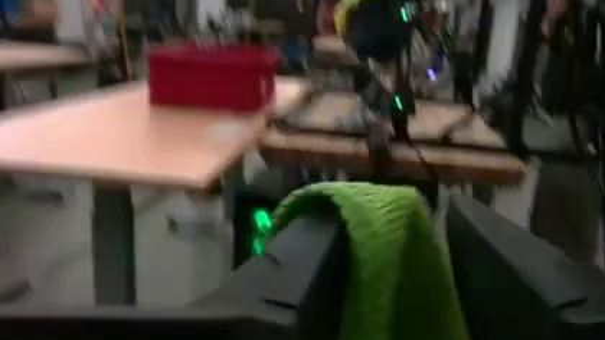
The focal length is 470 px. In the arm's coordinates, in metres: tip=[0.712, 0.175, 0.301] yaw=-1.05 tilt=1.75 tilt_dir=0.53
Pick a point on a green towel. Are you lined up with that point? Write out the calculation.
Green towel: pixel (404, 336)
Going straight down, the gripper lands at: (403, 217)
Offset right in the picture ~ 0.001 m
Offset up in the picture ~ -0.011 m
Picture right, in the arm's axes = (cos(yaw), sin(yaw)) = (cos(-1.05), sin(-1.05)) = (0.498, -0.867)
Picture up, in the arm's axes = (-sin(yaw), cos(yaw)) = (0.867, 0.498)
Move = offset right * picture right + offset up * picture up = 0.001 * (0.498, -0.867) + (-0.011) * (0.867, 0.498) = (-0.009, -0.006) m
New position = tip + move = (0.712, 0.175) + (-0.009, -0.006) = (0.703, 0.169) m
Distance to move = sqrt((-0.009)**2 + (-0.006)**2) = 0.011 m
Lined up (within 0.02 m)? 0.011 < 0.02, so yes
